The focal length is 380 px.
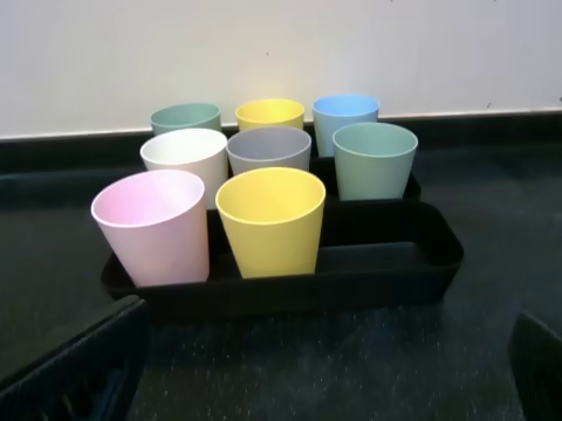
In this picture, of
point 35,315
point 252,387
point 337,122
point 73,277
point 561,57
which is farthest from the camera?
point 561,57

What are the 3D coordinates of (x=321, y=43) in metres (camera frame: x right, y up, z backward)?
(0.049, 0.199, -0.450)

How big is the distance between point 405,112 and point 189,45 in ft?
0.931

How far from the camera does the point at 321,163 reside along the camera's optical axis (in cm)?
39.3

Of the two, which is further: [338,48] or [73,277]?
[338,48]

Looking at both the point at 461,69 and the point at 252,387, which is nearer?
the point at 252,387

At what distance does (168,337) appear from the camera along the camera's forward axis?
0.912 ft

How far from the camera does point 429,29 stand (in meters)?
0.437

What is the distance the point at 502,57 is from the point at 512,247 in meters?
0.264

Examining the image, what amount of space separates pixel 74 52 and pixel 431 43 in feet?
1.398

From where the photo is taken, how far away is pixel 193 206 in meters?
0.261

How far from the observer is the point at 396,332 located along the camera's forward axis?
0.865 feet

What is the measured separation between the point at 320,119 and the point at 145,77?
22.7cm

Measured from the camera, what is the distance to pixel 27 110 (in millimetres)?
504

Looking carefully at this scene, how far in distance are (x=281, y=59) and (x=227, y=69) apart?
0.067 m

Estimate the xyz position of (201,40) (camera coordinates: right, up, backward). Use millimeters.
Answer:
(-92, 201, -454)

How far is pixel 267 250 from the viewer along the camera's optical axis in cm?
25.6

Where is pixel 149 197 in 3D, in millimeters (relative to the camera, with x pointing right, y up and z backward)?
(-103, 11, -307)

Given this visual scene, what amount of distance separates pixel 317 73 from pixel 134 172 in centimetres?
26.6

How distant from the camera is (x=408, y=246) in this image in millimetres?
337

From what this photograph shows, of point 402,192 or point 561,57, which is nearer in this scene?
point 402,192

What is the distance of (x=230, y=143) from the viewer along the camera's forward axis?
1.135ft

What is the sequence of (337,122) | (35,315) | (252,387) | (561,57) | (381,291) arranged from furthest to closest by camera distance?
(561,57) > (337,122) > (35,315) > (381,291) > (252,387)
